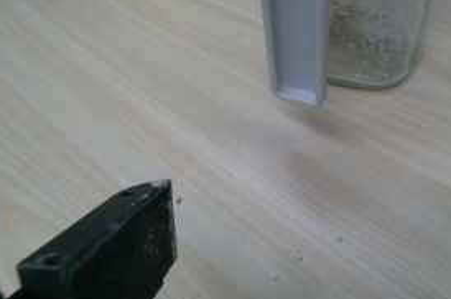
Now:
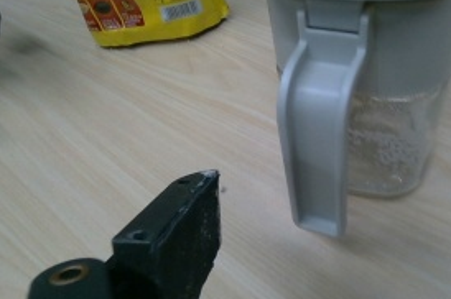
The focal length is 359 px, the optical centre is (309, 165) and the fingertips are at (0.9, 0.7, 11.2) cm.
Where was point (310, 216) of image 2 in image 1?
[288, 86]
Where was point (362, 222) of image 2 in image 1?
[343, 110]
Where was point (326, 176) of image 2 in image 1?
[307, 43]
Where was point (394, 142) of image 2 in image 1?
[383, 13]
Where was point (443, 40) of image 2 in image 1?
out of view
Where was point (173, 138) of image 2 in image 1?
[152, 31]
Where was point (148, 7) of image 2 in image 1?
out of view
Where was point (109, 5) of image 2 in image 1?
out of view
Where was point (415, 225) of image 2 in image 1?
[400, 116]
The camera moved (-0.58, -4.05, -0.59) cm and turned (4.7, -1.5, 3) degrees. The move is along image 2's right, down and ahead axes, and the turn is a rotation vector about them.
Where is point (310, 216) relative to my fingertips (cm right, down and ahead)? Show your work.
Match in image 1: (288, 86)
Lens distortion: small
Without the rotation = (288, 86) rotated by (-4.7, 1.5, -3) degrees = (294, 117)
Disparity in y = 117 - 216 = -99 px
Pixels from centre = 117 - 165 = -48 px
Depth = (focal length * move down - pixels from centre * move ahead) / disparity = (359 * (-4.05) - (-48) * (-0.59)) / (-99) = (-1453.95 - 28.32) / (-99) = -1482.27 / (-99) = 15.0 cm
Right of the camera = (x - centre x) * depth / focal length = (310 - 309) * 15.0 / 359 = 0.0 cm
Down from the camera = (y - centre y) * depth / focal length = (216 - 165) * 15.0 / 359 = 2.1 cm
Offset = (right, down, depth) - fingertips = (0.0, 2.1, 15.0) - (0.9, 0.7, 11.2) = (-0.9, 1.4, 3.8) cm
Between the fingers? no
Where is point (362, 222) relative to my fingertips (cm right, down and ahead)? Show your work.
Match in image 1: (343, 110)
Lens distortion: small
Without the rotation = (343, 110) rotated by (-4.7, 1.5, -3) degrees = (350, 138)
Disparity in y = 138 - 222 = -84 px
Pixels from centre = 138 - 165 = -27 px
Depth = (focal length * move down - pixels from centre * move ahead) / disparity = (359 * (-4.05) - (-27) * (-0.59)) / (-84) = (-1453.95 - 15.93) / (-84) = -1469.88 / (-84) = 17.5 cm
Right of the camera = (x - centre x) * depth / focal length = (362 - 309) * 17.5 / 359 = 2.6 cm
Down from the camera = (y - centre y) * depth / focal length = (222 - 165) * 17.5 / 359 = 2.8 cm
Offset = (right, down, depth) - fingertips = (2.6, 2.8, 17.5) - (0.9, 0.7, 11.2) = (1.7, 2.1, 6.3) cm
Between the fingers? no
